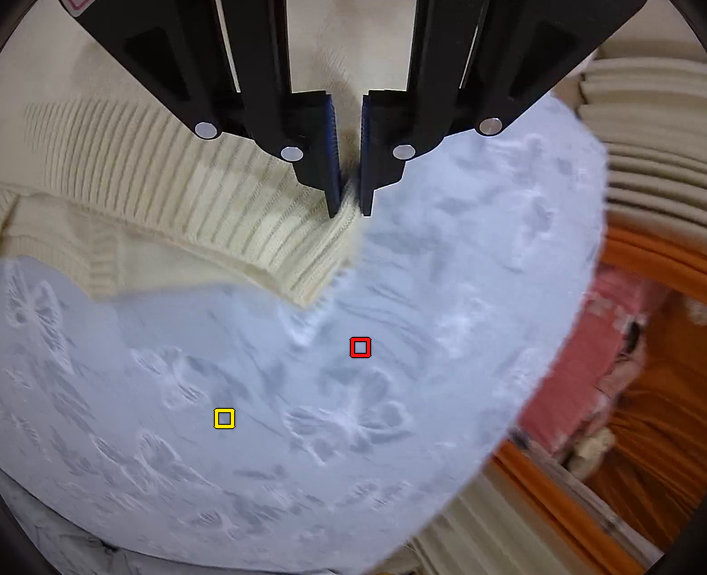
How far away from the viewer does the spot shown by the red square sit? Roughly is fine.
22 centimetres

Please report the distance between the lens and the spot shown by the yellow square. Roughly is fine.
21 centimetres

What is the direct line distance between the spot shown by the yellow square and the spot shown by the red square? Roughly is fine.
14 centimetres

